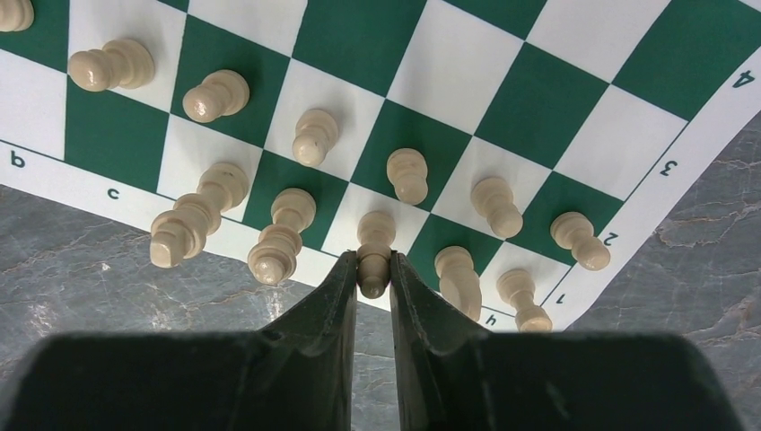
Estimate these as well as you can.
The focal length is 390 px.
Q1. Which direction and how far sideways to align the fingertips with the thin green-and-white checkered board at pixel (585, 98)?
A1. That's 8.0 centimeters to the right.

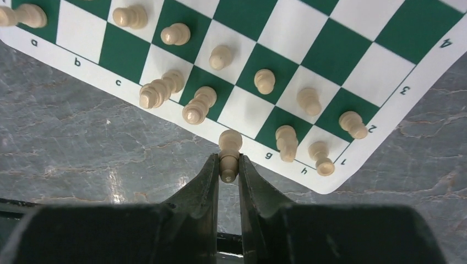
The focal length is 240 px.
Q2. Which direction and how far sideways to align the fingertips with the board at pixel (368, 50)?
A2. That's 10.1 centimeters to the right.

